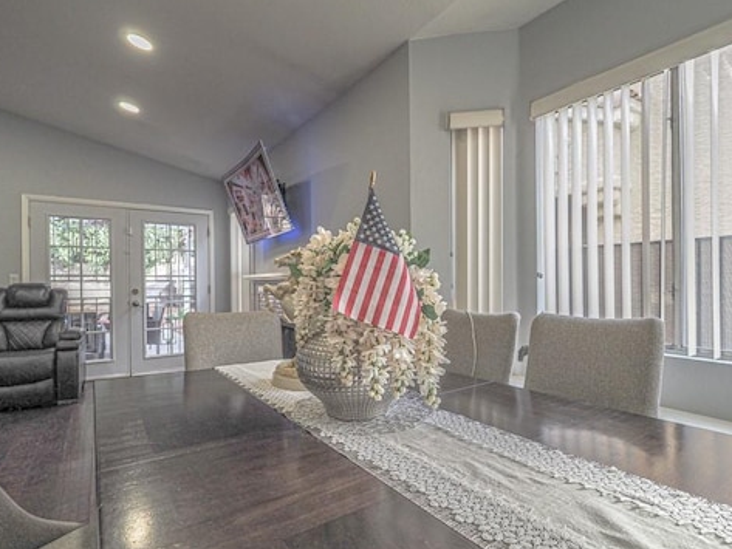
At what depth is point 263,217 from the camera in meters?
4.38

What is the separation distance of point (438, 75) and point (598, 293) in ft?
5.23

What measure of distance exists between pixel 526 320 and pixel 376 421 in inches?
66.5

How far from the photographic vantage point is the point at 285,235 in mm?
4414

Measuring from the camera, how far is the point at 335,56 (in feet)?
9.65

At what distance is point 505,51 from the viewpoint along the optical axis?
2.61 m

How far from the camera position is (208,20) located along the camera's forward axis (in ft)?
9.05

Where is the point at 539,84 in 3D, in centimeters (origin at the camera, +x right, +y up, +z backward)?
(99, 107, -246)

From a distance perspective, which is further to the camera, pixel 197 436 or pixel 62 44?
pixel 62 44

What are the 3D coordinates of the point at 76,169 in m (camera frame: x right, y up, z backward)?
(-3.31, 1.20, -5.38)

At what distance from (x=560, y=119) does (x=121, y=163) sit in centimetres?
517

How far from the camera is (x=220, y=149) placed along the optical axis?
16.3 ft

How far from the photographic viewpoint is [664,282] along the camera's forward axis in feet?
6.13

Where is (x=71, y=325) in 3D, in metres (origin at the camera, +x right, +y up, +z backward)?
(-3.36, -0.61, -5.28)

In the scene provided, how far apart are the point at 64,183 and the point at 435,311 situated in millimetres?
5679

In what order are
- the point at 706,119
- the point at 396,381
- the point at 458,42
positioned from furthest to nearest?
the point at 458,42, the point at 706,119, the point at 396,381

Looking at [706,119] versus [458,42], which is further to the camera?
[458,42]

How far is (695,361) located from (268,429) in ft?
5.79

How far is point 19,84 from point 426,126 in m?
3.99

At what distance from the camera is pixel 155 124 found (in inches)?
183

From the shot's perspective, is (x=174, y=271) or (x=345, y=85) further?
(x=174, y=271)

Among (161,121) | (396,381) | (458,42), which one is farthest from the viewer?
(161,121)

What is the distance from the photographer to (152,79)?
3.69 meters
